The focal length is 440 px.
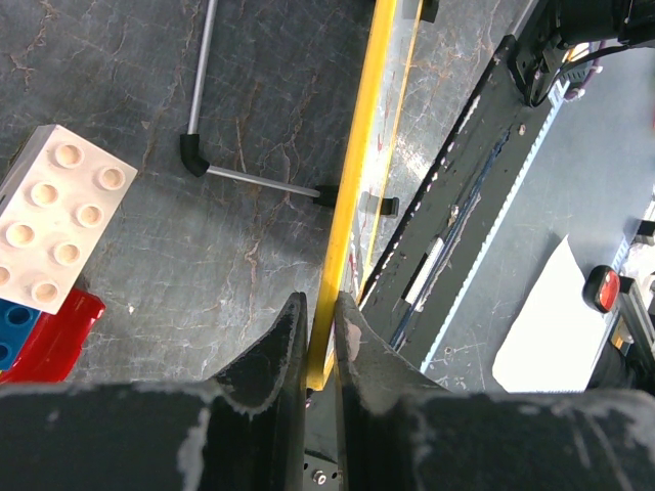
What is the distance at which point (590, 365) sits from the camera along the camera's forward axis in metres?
0.733

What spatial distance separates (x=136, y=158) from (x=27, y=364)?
117 millimetres

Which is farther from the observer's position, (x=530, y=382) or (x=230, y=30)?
(x=530, y=382)

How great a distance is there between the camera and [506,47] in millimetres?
431

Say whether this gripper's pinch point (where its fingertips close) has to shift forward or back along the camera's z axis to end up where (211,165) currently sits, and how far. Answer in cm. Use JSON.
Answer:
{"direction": "forward", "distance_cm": 12.1}

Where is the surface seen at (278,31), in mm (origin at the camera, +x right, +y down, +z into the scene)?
(-31, -137, 282)

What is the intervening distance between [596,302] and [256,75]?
61.1 centimetres

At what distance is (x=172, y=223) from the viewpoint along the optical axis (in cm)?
26.4

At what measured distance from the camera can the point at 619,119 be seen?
62.9 cm

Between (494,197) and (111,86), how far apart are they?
1.237ft

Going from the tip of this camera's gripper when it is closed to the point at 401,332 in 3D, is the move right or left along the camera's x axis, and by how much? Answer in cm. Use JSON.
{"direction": "right", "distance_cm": 7.1}

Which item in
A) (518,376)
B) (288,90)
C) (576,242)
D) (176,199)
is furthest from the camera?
(576,242)

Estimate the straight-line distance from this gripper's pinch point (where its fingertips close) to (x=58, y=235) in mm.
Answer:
99

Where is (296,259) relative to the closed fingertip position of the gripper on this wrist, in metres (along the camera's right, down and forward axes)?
(-0.021, -0.009, 0.176)

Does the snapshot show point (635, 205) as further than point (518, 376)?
Yes

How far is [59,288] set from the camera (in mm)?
163

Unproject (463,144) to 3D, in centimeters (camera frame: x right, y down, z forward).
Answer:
(12.9, -9.6, 42.1)

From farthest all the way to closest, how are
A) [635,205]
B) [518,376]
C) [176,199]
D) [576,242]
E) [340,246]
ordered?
[635,205]
[576,242]
[518,376]
[176,199]
[340,246]

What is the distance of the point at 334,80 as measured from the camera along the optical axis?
0.315 metres

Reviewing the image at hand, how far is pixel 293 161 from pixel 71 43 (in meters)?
0.143

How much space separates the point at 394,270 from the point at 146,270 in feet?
0.703

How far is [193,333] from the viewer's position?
0.937ft

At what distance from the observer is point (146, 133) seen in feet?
0.802

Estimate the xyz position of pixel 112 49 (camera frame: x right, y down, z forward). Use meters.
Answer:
(-0.111, -0.101, 0.226)

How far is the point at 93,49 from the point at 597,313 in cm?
76.1

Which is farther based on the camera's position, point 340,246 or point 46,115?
point 46,115

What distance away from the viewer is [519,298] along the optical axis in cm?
54.1
